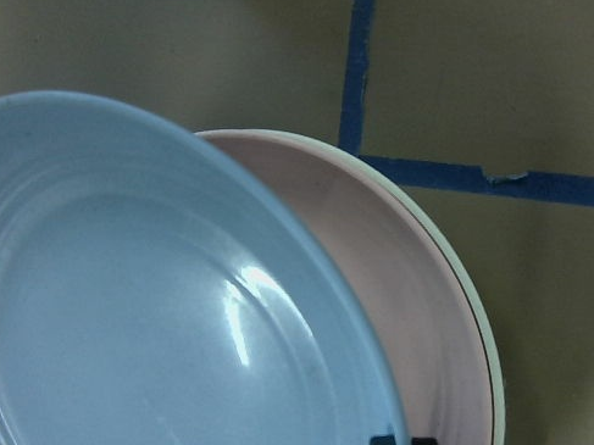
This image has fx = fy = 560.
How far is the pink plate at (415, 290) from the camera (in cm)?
19.4
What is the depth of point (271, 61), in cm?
23.6
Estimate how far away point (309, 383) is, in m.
0.174
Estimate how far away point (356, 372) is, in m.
0.164
